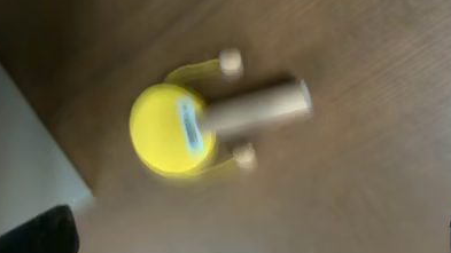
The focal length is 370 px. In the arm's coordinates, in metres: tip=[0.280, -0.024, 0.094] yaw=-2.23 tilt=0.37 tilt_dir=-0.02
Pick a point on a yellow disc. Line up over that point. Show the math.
Yellow disc: pixel (172, 147)
Where the gripper would land: (300, 129)
Error right in the picture ≈ -0.069 m
Error up in the picture ≈ -0.012 m
Picture right, in the arm's axes = (cos(yaw), sin(yaw)) = (cos(-2.23), sin(-2.23)) = (-0.612, -0.790)
Picture up, in the arm's axes = (-sin(yaw), cos(yaw)) = (0.790, -0.612)
Move = error right × picture right + error up × picture up = -0.069 × (-0.612, -0.790) + (-0.012) × (0.790, -0.612) = (0.033, 0.062) m
New position = tip + move = (0.280, -0.024) + (0.033, 0.062) = (0.313, 0.038) m
Length of the move = √(0.033² + 0.062²) = 0.070 m
Lined up before moving (within 0.02 m)? 0.070 ≥ 0.02, so no
